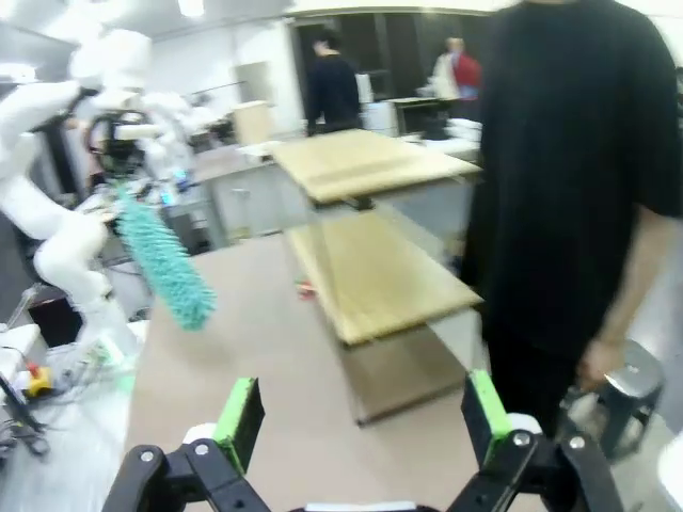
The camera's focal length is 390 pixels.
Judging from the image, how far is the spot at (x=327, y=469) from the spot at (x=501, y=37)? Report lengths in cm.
about 69.9 cm
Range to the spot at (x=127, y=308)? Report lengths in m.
about 2.370 m
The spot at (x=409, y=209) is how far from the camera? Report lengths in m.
about 3.470 m
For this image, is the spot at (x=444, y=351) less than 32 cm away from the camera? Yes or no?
no
